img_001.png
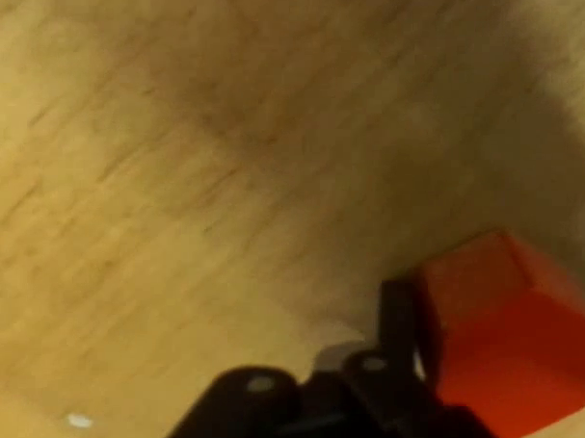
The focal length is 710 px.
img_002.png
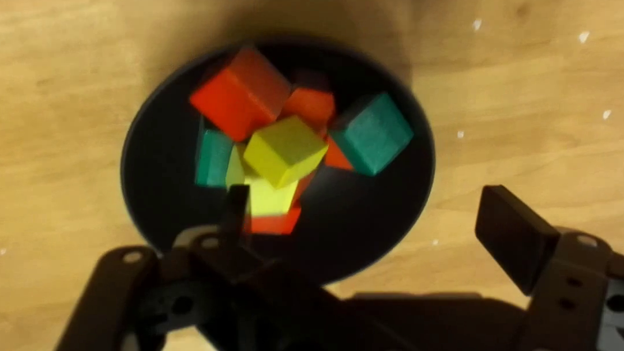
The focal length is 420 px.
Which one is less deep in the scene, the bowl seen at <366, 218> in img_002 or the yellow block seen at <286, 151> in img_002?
The yellow block, it seems.
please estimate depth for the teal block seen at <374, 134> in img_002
23.6 cm from the camera.
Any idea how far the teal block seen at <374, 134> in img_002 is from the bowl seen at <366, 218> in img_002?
Roughly 7.0 cm.
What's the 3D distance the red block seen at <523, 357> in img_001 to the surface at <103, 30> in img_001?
9.9 cm or so.
